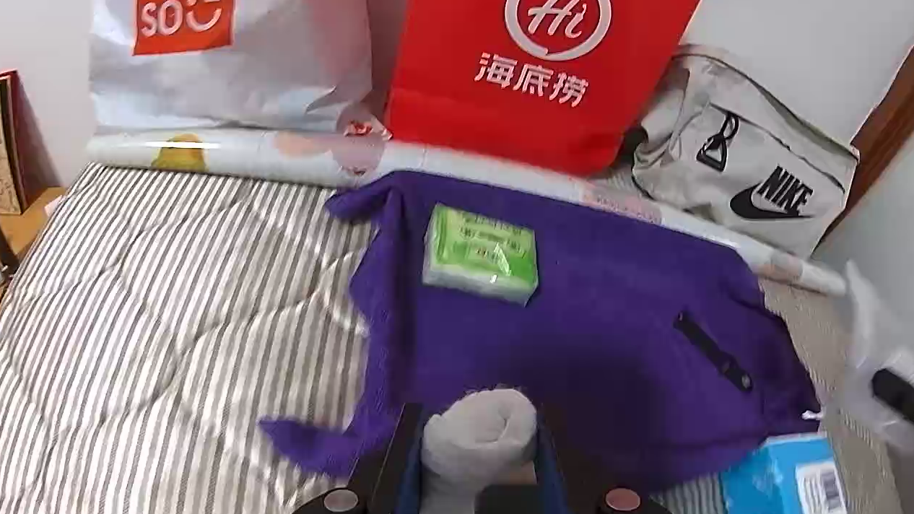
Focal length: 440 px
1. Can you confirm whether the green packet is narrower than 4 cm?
no
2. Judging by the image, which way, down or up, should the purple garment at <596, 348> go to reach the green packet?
up
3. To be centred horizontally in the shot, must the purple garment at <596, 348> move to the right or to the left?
left
